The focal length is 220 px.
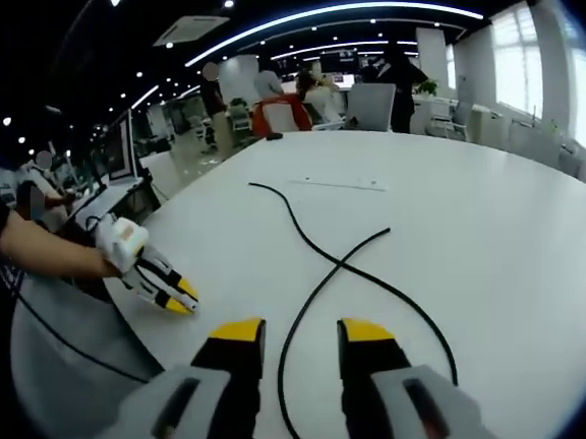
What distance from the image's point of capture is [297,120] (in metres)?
2.323

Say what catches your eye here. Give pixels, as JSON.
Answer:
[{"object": "cable", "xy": [328, 256]}]

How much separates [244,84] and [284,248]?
5019 mm

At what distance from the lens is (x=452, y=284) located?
0.864 ft

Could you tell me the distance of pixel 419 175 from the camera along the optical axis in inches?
21.80

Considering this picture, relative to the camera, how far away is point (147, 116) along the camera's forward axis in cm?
401.2

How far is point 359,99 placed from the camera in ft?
4.490

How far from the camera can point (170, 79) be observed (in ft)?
12.938

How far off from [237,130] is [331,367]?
4.108 m

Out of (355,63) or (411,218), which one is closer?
(411,218)

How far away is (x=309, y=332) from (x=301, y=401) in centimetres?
10.1

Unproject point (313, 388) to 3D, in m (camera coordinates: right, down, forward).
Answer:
(0.022, 0.205, 0.199)

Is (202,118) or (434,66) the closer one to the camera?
(434,66)

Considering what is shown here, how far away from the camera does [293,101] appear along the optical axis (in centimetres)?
221.5

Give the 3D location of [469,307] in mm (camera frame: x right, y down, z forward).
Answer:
(264, 131, 221)

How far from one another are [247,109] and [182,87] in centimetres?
231.8

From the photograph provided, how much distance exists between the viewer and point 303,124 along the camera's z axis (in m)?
2.336

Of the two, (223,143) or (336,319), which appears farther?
(223,143)
